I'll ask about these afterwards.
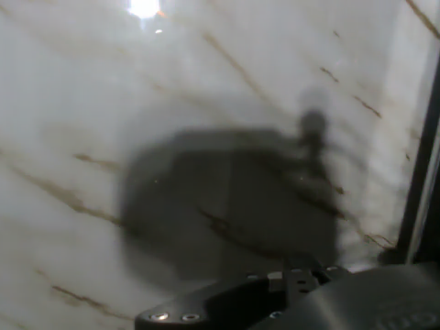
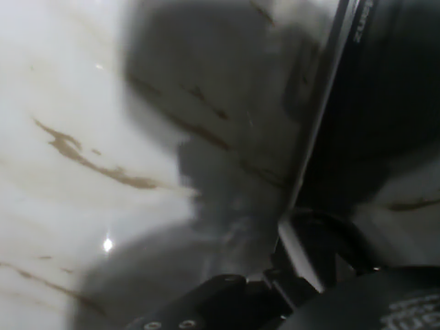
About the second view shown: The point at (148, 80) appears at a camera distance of thirty-three centimetres.
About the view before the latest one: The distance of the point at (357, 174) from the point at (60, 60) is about thirty centimetres.
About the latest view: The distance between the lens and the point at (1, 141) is thirty-four centimetres.
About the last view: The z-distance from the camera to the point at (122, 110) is thirty-four centimetres.
